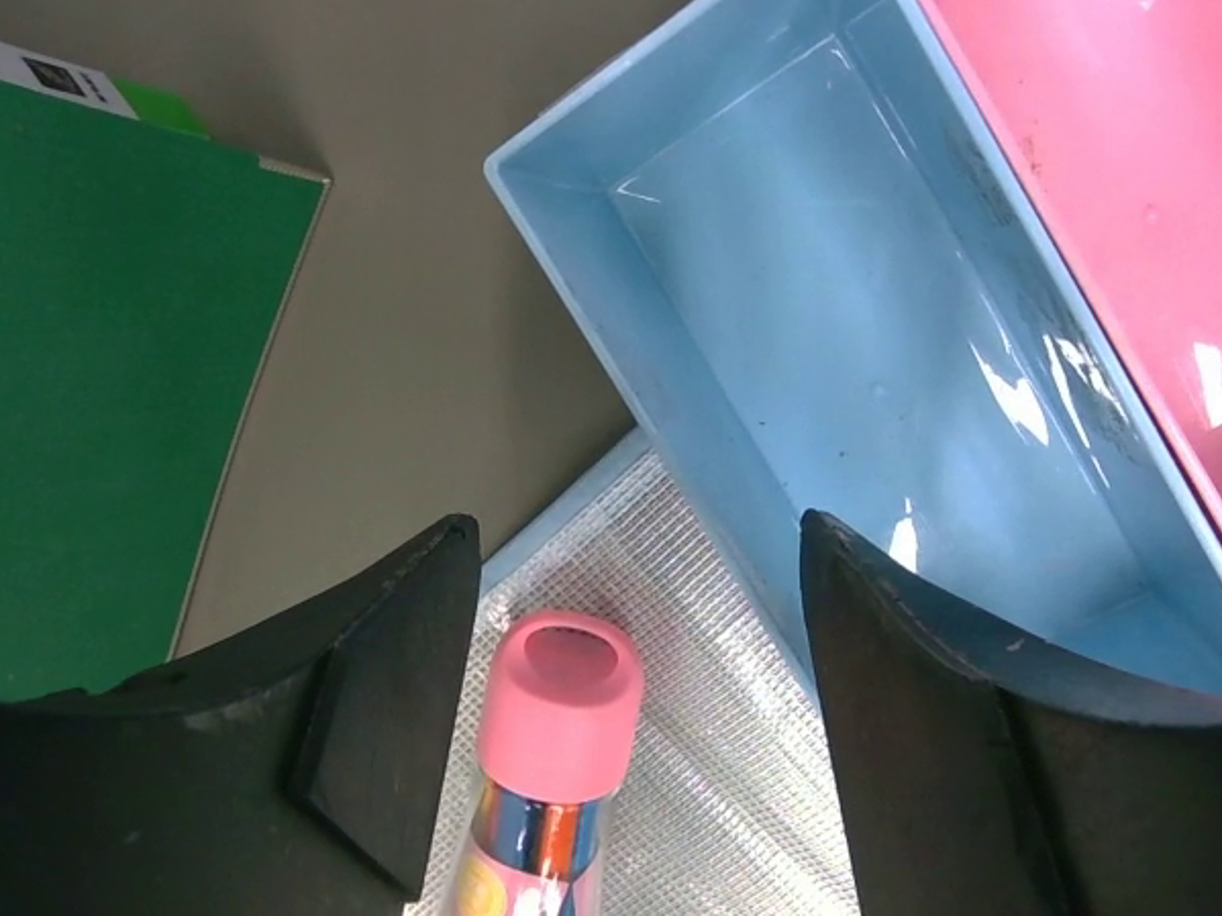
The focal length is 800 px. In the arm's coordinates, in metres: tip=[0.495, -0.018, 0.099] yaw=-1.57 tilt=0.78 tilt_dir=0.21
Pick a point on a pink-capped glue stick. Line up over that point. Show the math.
Pink-capped glue stick: pixel (555, 713)
Going straight down, the gripper lands at: (690, 467)
Offset right in the picture ≈ -0.028 m
Offset up in the picture ≈ -0.057 m
Picture right, in the arm's axes = (cos(yaw), sin(yaw)) = (cos(-1.57), sin(-1.57)) = (0.001, -1.000)
Picture up, in the arm's axes = (-sin(yaw), cos(yaw)) = (1.000, 0.001)
Move = offset right × picture right + offset up × picture up = -0.028 × (0.001, -1.000) + (-0.057) × (1.000, 0.001) = (-0.057, 0.028) m
New position = tip + move = (0.495, -0.018) + (-0.057, 0.028) = (0.438, 0.010) m
Distance to move = √((-0.057)² + 0.028²) = 0.064 m
Lined up to begin with (within 0.02 m)? 0.064 ≥ 0.02, so no
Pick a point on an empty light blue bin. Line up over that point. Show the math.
Empty light blue bin: pixel (845, 325)
Going straight down, the gripper lands at: (690, 467)
Offset right in the picture ≈ 0.040 m
Offset up in the picture ≈ 0.039 m
Picture right, in the arm's axes = (cos(yaw), sin(yaw)) = (cos(-1.57), sin(-1.57)) = (0.001, -1.000)
Picture up, in the arm's axes = (-sin(yaw), cos(yaw)) = (1.000, 0.001)
Move = offset right × picture right + offset up × picture up = 0.040 × (0.001, -1.000) + 0.039 × (1.000, 0.001) = (0.039, -0.040) m
New position = tip + move = (0.495, -0.018) + (0.039, -0.040) = (0.534, -0.058) m
Distance to move = √(0.039² + (-0.040)²) = 0.056 m
Lined up to begin with (within 0.02 m)? 0.056 ≥ 0.02, so no
